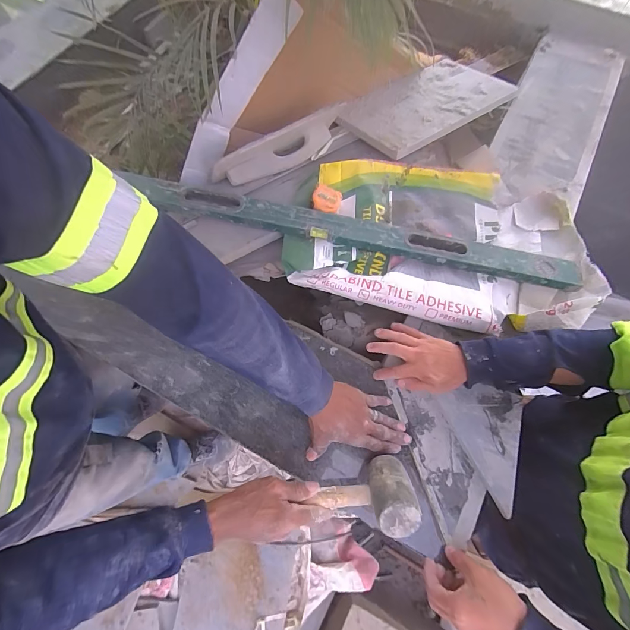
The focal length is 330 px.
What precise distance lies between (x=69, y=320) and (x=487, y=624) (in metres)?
0.77

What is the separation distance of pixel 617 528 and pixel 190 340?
20.49 inches

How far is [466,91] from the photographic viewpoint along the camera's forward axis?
2.666 feet

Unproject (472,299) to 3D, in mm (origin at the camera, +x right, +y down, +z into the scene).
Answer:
(279, -27, 583)

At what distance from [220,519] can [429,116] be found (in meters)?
0.88

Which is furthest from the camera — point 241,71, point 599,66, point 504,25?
point 504,25

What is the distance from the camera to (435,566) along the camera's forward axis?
47.5 cm

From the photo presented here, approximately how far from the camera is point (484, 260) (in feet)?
2.02

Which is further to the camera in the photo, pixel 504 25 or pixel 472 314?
pixel 504 25

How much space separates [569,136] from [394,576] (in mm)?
1664

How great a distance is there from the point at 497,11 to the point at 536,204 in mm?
674

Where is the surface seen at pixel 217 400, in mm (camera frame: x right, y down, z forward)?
(-167, 146, 562)

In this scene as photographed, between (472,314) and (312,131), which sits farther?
(312,131)

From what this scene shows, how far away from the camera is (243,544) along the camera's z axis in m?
1.10

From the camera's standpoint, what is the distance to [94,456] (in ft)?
1.84

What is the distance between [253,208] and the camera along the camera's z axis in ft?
2.15

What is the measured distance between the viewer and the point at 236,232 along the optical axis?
65.7 cm

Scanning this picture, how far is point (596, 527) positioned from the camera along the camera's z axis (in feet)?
1.29

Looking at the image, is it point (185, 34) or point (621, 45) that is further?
point (621, 45)

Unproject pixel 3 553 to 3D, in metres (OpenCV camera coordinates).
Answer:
(-0.307, 0.235, 0.325)

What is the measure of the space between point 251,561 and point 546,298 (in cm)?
117.1

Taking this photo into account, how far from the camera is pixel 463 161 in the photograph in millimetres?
798

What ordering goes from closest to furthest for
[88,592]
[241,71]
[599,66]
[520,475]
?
[88,592]
[520,475]
[241,71]
[599,66]
